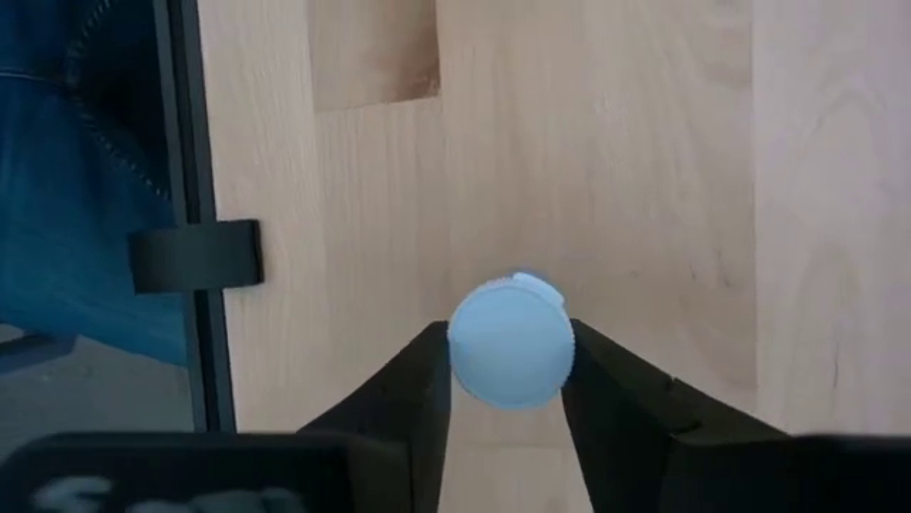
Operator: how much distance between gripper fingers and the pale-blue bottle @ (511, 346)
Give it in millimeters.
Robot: Close to 16 mm.
